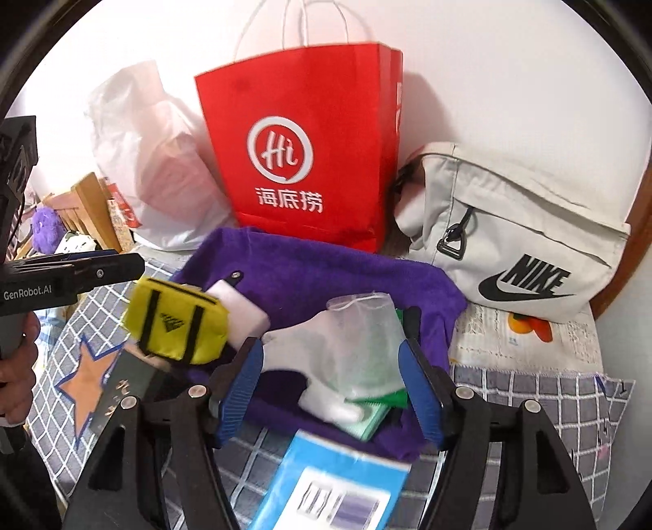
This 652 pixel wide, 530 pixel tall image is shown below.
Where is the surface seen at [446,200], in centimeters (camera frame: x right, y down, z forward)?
(12.7, -8.5, 24.8)

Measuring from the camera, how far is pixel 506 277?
0.772 feet

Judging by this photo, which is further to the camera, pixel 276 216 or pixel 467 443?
pixel 276 216

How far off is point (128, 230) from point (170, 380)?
0.72 meters

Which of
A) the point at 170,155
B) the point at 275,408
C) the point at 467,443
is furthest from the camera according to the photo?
the point at 170,155

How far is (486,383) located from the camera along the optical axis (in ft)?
0.71

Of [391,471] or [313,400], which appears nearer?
[391,471]

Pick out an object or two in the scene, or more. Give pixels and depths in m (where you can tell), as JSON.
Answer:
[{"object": "blue packet", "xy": [334, 481], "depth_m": 0.129}, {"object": "grey Nike bag", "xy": [509, 245], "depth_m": 0.218}, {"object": "towel", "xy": [326, 269], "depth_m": 0.327}, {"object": "white mesh bag", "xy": [359, 347]}, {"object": "white block", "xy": [241, 302], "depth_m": 0.264}]

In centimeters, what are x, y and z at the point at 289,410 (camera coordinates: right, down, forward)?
(-3.8, 12.3, 20.7)

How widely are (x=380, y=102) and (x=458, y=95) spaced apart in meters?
0.15

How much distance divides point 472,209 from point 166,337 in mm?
338

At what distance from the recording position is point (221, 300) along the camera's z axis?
0.855 feet

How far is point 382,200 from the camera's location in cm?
28.2

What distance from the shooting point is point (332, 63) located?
16.7cm

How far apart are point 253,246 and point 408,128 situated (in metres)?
0.28

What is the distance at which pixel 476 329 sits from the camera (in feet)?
0.87

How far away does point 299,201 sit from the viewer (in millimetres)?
298

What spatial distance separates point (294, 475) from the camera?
133 millimetres
